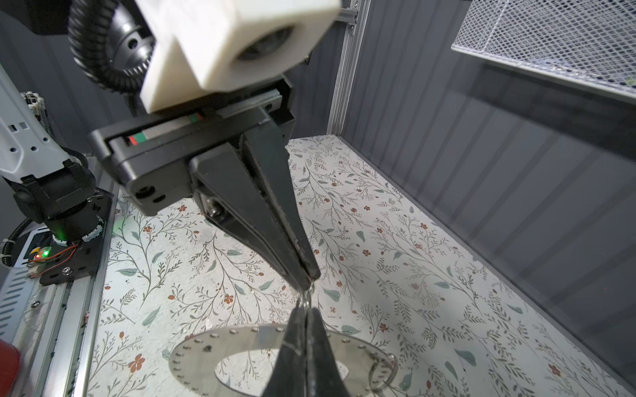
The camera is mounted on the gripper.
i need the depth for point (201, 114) 0.110 m
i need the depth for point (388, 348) 0.349 m
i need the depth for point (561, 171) 0.396 m
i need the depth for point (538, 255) 0.447 m
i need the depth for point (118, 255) 0.410 m
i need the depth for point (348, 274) 0.439 m
